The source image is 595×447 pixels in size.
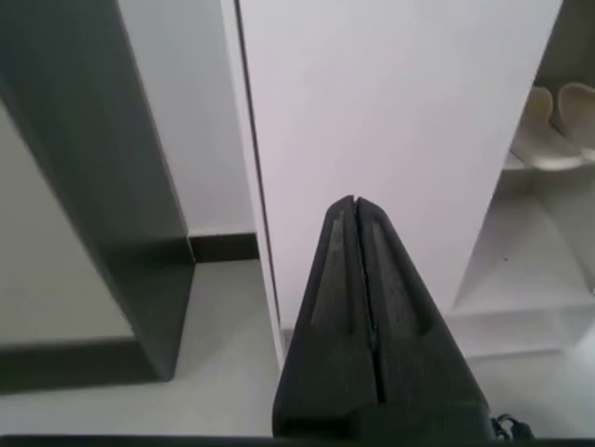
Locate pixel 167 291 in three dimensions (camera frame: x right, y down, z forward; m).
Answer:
(-0.250, 0.131, 0.793)

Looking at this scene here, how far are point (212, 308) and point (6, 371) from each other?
37.4 cm

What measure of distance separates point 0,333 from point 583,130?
93.8cm

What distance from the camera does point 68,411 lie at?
2.484 feet

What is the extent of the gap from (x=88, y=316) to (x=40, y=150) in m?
0.276

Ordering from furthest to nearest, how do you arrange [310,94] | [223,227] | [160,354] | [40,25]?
[223,227]
[160,354]
[40,25]
[310,94]

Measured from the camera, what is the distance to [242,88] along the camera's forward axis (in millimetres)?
367

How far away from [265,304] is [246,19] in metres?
0.669

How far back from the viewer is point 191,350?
83.2 centimetres

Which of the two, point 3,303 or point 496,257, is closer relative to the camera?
point 3,303

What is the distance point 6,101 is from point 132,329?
376mm

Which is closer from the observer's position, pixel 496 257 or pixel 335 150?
pixel 335 150

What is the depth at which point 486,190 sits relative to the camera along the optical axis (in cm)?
48.1

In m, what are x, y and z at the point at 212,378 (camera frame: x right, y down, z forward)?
(-0.165, 0.298, 0.786)

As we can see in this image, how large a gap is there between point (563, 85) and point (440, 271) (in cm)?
41.7

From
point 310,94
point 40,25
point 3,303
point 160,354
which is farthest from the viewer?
point 160,354

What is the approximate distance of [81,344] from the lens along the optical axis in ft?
2.177

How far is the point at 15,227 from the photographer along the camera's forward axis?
483 millimetres

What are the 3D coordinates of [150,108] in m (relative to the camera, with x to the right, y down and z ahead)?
(-0.268, -0.209, 0.757)

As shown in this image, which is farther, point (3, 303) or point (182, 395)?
point (182, 395)

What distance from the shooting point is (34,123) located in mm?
428

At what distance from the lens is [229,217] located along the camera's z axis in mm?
941

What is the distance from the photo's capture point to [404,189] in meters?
0.469
